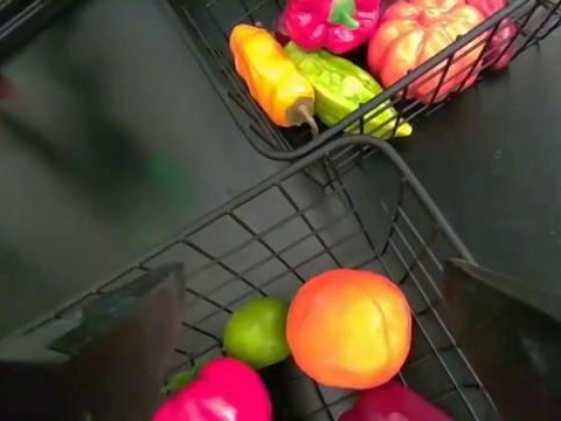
If I'm looking through this camera, how far away is the point at 415,190?
Roughly 168mm from the viewpoint.

Estimate depth: the point at 311,200.
The point at 311,200 sits about 317mm away.

The point at 497,232 closer than the point at 520,358? (yes/no)
No.

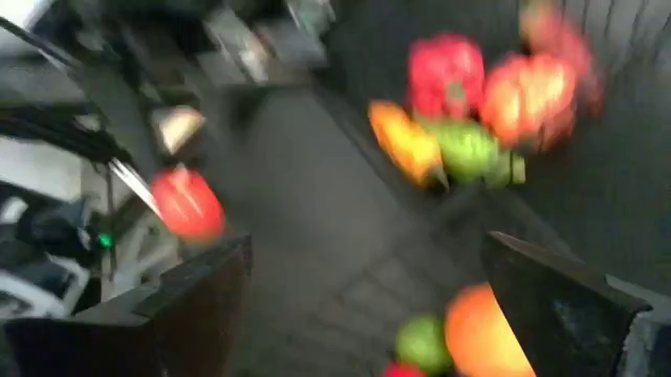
If I'm looking through this camera, how far away is the point at 507,28?
Roughly 406mm from the viewpoint.

Estimate depth: the point at 263,102.
The point at 263,102 sits about 623mm away.

The point at 645,128 closer than the point at 154,320? (yes/no)
No.

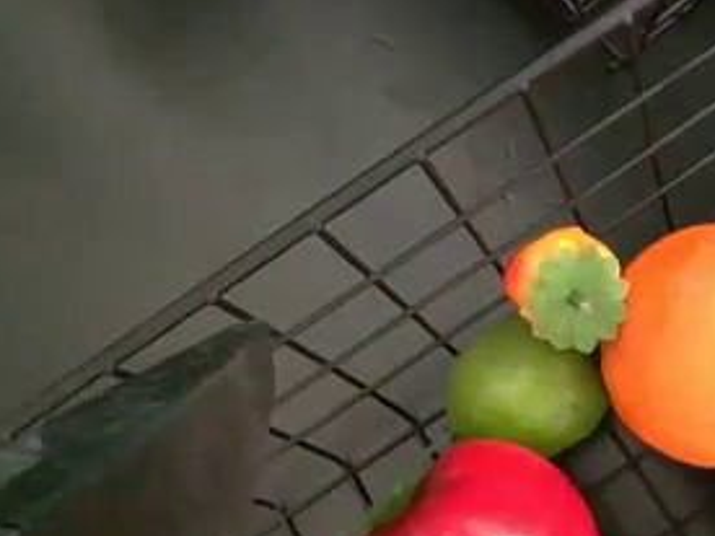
If I'm looking through this camera, how far away is the point at 55,532?
Roughly 67mm from the viewpoint.

Estimate depth: the point at 366,306.
The point at 366,306 sits about 322mm away.

The point at 156,379 closer than the point at 117,141? (yes/no)
Yes.

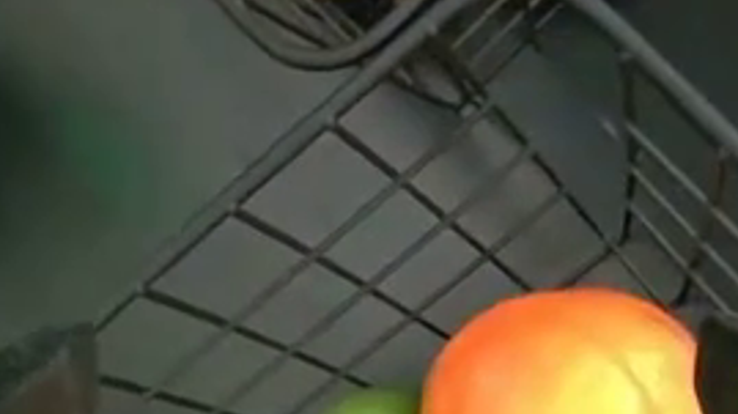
If I'm looking through this camera, how far away is the point at 278,267?
Roughly 329mm from the viewpoint.

Estimate depth: the point at 635,341.
The point at 635,341 sits about 216mm away.

The point at 681,102 closer than the point at 336,165? (yes/no)
Yes.

